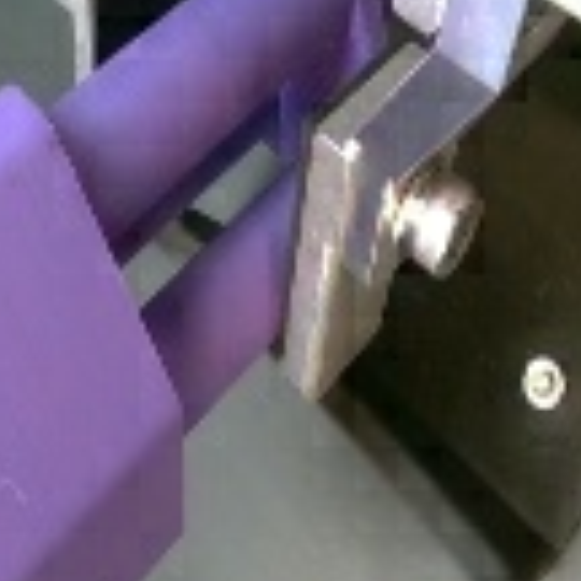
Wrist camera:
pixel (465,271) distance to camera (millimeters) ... 241
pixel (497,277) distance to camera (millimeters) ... 238
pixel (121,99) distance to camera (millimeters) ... 125
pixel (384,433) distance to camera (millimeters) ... 193
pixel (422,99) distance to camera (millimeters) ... 121
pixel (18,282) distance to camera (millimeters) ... 105
